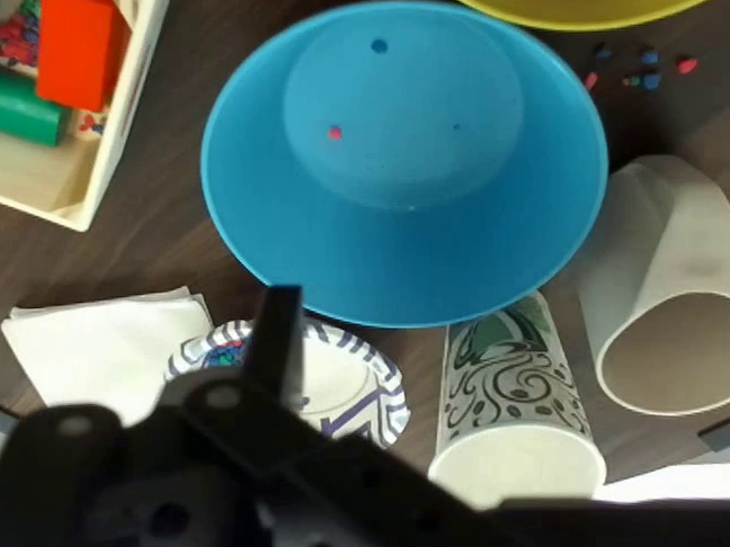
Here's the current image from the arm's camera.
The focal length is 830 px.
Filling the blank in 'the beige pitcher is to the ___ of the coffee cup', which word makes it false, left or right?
left
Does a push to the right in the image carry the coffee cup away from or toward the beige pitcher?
toward
